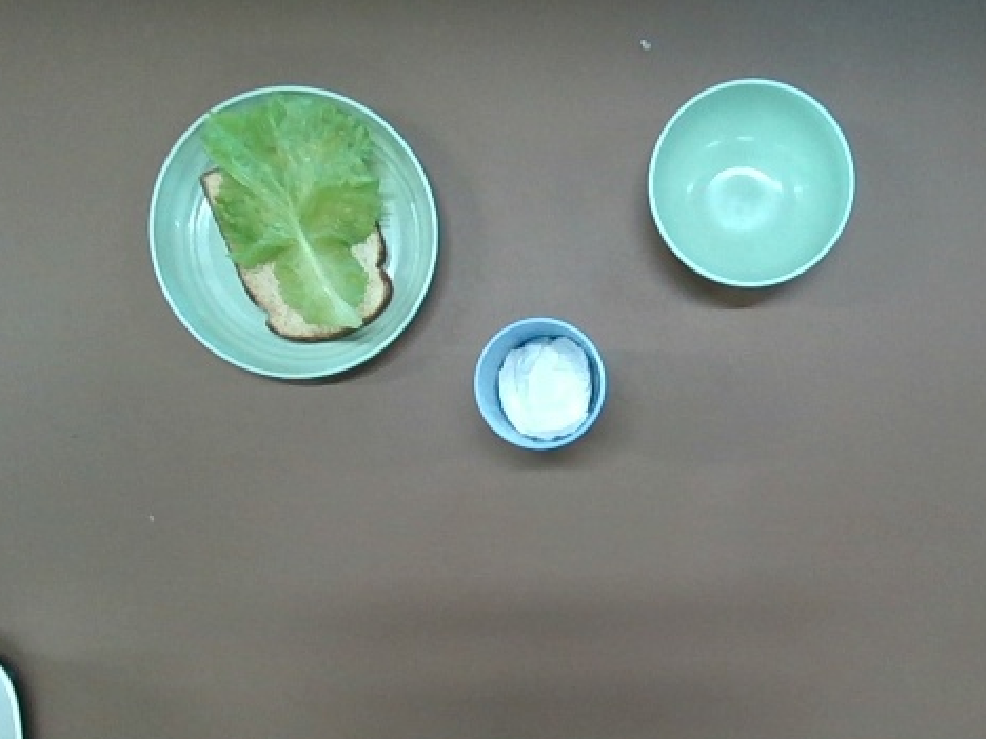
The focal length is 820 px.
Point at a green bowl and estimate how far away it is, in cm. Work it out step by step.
Pixel: (753, 163)
Edges: (677, 256), (825, 108)
Apparent span = sqrt((825 - 677)^2 + (256 - 108)^2) = 209 px
True span: about 13.3 cm
Distance = focal length * true span / apparent span = 820 * 13.3 / 209 = 52.2 cm
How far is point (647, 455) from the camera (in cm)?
59.7
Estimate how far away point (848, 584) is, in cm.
60.4
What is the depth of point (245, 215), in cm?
55.9
